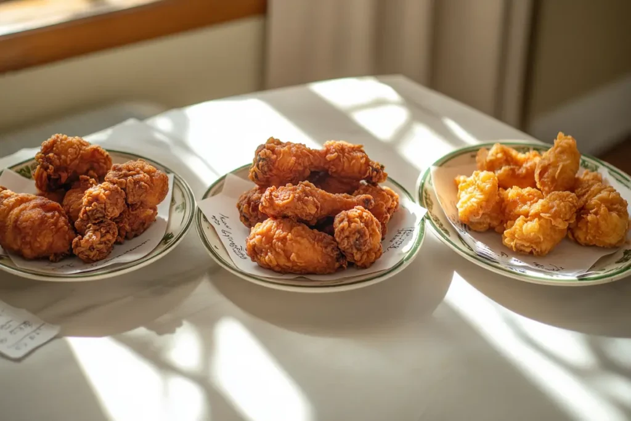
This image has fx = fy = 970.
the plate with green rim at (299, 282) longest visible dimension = 19.5 centimeters
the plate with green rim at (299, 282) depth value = 88.5 centimeters
